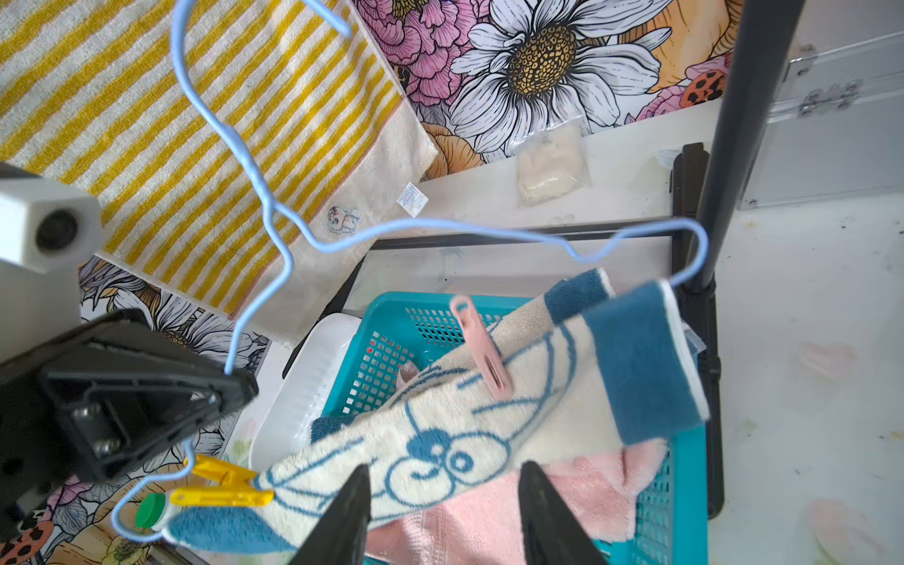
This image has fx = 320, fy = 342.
Prompt: For the next grasp on the cream towel at (101, 126), shift left or shift right?
Response: left

Prompt: Calculate the gripper-frame translation, excluding approach, that aligns the gripper with the yellow clothespin at (233, 493). No need to be exact.
Response: left: 133 millimetres, down: 105 millimetres

Prompt: how far do the fingers have to go forward to get to the cream towel at (101, 126)
No need to be exact.
Response: 223 millimetres

Prompt: Is my end effector aligned on the pink clothespin at (478, 342) inside 14 millimetres? (Y/N)
Response: N

